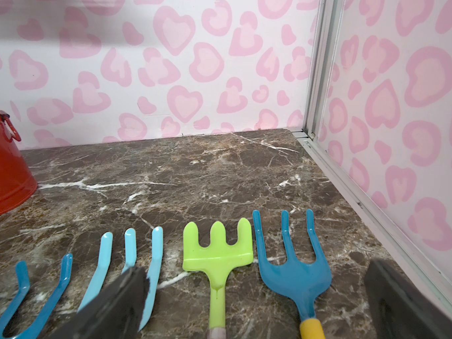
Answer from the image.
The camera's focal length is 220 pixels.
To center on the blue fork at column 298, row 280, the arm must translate right.
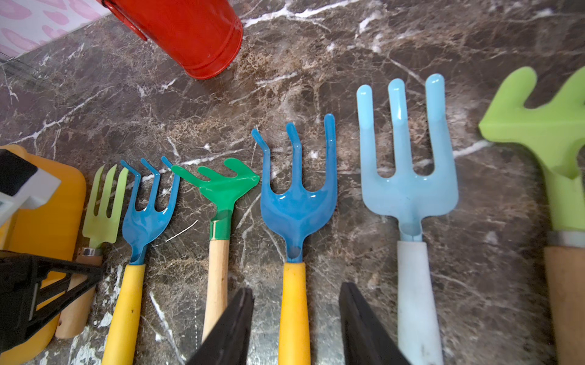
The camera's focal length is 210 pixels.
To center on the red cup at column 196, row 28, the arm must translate left.
